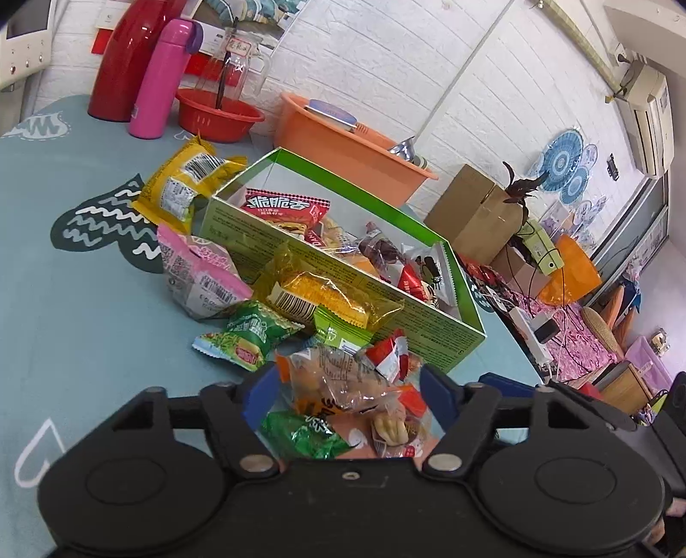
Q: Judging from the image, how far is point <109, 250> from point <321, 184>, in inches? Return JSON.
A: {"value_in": 11}
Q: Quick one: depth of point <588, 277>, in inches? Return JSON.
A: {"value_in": 44}
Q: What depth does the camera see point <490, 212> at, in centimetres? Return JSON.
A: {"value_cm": 86}
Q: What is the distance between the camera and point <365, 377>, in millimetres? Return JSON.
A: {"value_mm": 192}
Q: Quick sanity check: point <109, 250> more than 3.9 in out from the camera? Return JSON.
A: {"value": true}
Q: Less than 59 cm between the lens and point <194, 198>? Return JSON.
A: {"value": true}
